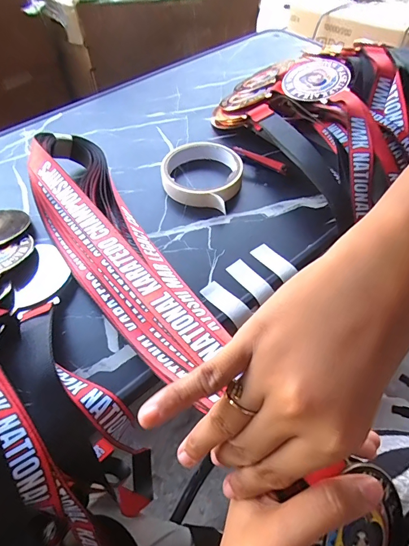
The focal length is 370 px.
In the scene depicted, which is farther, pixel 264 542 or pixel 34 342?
pixel 34 342

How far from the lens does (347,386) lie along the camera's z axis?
0.158 m

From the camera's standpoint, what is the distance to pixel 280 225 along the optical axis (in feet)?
1.222

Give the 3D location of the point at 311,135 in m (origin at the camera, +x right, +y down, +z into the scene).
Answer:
(0.122, -0.156, 0.422)

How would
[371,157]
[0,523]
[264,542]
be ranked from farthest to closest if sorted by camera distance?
[371,157], [0,523], [264,542]

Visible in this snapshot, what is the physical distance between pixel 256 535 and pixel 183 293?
16.4 centimetres

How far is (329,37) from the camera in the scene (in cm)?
128.7

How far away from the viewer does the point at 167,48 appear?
0.700m

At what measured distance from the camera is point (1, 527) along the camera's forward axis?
225mm

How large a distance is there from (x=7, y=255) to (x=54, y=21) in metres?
0.513

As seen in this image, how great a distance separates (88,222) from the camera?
32.3cm

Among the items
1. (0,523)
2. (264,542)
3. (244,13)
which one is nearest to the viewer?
(264,542)

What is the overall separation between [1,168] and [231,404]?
0.413 metres

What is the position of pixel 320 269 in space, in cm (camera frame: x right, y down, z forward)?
(5.6, -0.2, 17.8)

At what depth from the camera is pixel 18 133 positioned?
1.597 ft

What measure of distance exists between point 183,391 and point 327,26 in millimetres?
1505

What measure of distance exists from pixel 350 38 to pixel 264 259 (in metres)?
1.262

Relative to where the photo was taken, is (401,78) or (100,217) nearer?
(100,217)

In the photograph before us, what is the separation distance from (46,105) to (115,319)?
560 millimetres

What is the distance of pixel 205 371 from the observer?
174 millimetres

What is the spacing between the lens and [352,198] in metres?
0.366

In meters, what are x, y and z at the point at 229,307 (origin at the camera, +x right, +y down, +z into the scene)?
(0.021, 0.029, 0.311)

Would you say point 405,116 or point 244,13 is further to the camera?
point 244,13
